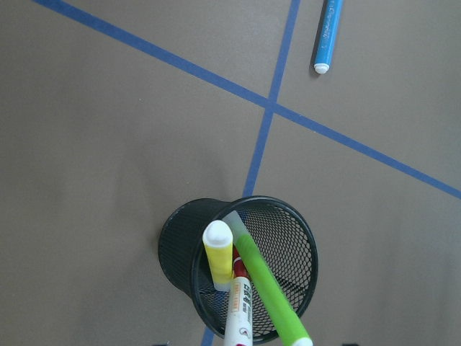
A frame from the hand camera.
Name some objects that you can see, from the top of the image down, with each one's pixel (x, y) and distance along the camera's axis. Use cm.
1. blue marker: [323, 61], 34.3 cm
2. yellow marker: [217, 236], 17.8 cm
3. black mesh pen holder: [283, 237], 25.4 cm
4. green marker: [290, 329], 16.1 cm
5. red and white marker: [238, 331], 16.6 cm

